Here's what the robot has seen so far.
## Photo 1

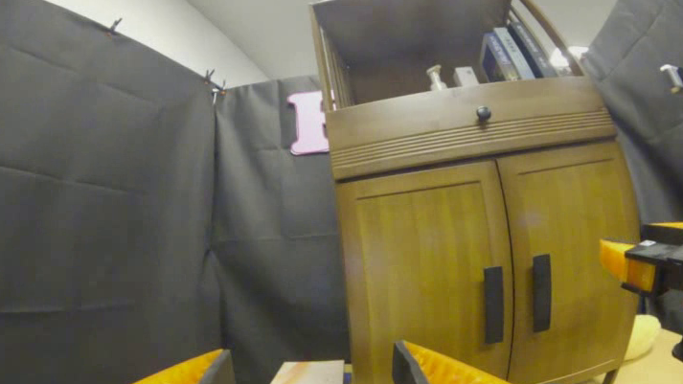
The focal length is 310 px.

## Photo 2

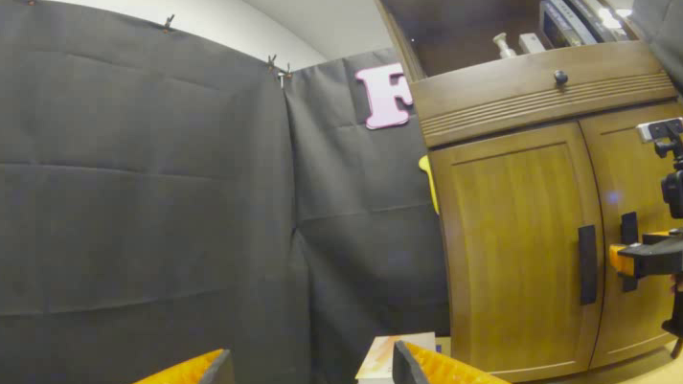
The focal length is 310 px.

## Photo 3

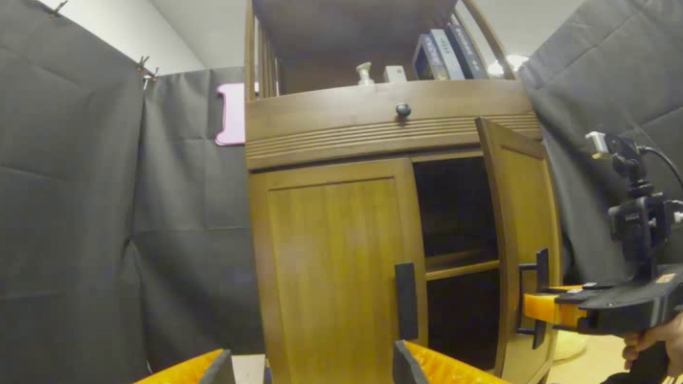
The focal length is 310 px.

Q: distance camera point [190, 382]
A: 9.7 centimetres
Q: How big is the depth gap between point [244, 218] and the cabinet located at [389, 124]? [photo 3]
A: 57.7 centimetres
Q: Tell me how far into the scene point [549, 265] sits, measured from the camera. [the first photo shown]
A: 36.2 centimetres
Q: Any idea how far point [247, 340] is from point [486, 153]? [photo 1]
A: 113.7 centimetres
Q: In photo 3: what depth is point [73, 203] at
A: 72.2 centimetres
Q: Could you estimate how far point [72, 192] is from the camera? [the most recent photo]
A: 72.8 centimetres
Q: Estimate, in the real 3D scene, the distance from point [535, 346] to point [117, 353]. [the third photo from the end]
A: 108.8 centimetres
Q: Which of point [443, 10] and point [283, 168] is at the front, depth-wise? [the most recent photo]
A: point [283, 168]
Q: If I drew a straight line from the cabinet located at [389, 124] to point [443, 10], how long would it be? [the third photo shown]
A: 63.8 centimetres
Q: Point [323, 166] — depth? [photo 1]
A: 118.6 centimetres
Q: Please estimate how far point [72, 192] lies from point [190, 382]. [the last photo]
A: 103.9 centimetres
